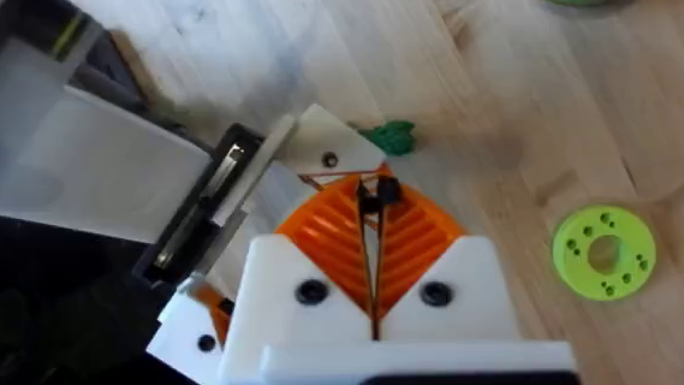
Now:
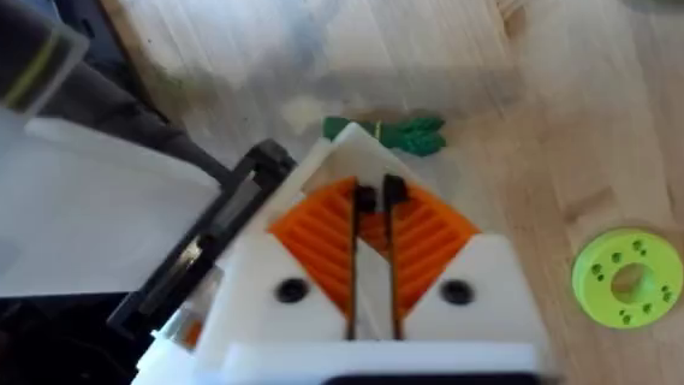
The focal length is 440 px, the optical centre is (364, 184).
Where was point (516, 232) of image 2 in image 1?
[492, 219]
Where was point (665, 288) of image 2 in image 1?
[639, 256]
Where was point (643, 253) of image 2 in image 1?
[612, 224]
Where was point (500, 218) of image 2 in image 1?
[476, 206]
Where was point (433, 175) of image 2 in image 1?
[410, 171]
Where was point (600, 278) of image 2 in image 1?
[576, 252]
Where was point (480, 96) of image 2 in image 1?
[443, 101]
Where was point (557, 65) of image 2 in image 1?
[505, 68]
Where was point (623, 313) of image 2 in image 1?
[605, 284]
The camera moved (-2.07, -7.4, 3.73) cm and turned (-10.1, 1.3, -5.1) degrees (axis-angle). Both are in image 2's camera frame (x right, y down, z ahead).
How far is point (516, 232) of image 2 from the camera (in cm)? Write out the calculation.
Match in image 1: (492, 219)
Lens distortion: small
Without the rotation = (492, 219) rotated by (10.1, -1.3, 5.1) degrees = (481, 152)
Parallax in y = 152 - 232 = -80 px
Pixels from centre = 152 - 184 = -32 px
Depth = (focal length · move down - pixels from centre · move ahead) / parallax = (440 · (-7.4) - (-32) · 3.73) / (-80) = (-3256 - (-119.36)) / (-80) = -3136.64 / (-80) = 39.2 cm
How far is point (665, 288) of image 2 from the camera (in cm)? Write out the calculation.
Match in image 1: (639, 256)
Lens distortion: small
Without the rotation = (639, 256) rotated by (10.1, -1.3, 5.1) degrees = (617, 200)
Parallax in y = 200 - 288 = -88 px
Pixels from centre = 200 - 184 = 16 px
Depth = (focal length · move down - pixels from centre · move ahead) / parallax = (440 · (-7.4) - 16 · 3.73) / (-88) = (-3256 - 59.68) / (-88) = -3315.68 / (-88) = 37.7 cm
